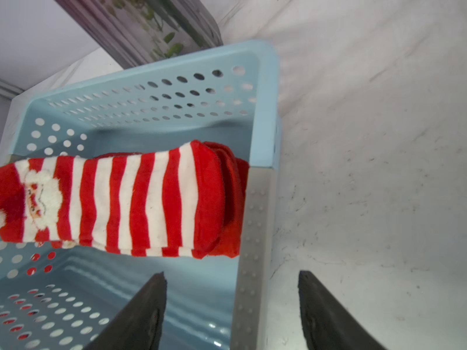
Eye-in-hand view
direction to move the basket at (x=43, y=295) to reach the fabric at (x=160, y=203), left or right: right
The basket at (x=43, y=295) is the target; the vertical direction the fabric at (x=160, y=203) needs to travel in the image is down.
